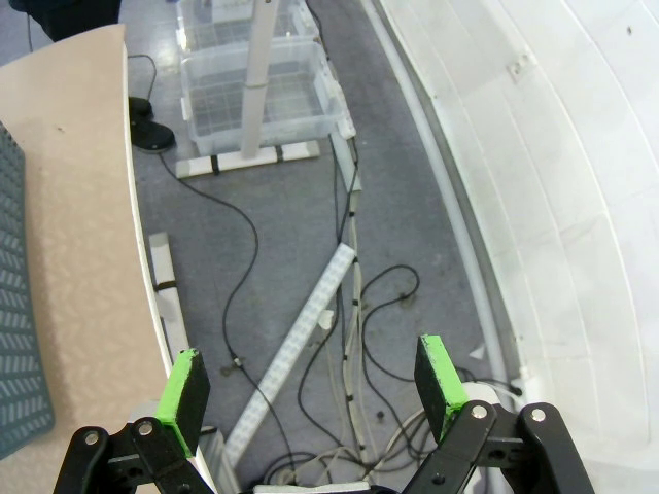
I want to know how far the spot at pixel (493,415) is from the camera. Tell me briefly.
About 0.081m from the camera.
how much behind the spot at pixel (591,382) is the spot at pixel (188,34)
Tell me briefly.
by 0.389m
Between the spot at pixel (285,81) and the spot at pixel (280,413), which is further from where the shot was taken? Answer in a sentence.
The spot at pixel (285,81) lies farther out.
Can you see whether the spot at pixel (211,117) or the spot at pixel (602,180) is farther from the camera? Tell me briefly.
The spot at pixel (211,117).
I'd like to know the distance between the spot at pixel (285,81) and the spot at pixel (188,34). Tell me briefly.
Around 0.481m, point to point.
